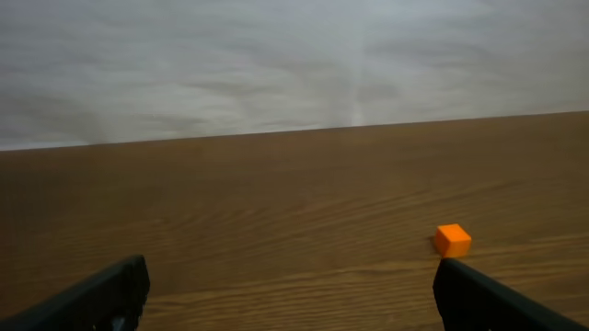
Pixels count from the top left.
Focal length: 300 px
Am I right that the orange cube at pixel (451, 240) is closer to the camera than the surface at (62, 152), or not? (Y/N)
Y
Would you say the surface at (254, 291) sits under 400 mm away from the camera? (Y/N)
Y
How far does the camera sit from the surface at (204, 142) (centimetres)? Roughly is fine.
Roughly 60 cm
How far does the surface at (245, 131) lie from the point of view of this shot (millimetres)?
Roughly 638 mm
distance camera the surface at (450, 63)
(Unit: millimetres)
Roughly 631 mm
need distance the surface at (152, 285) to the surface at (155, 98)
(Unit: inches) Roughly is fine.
Roughly 15 in
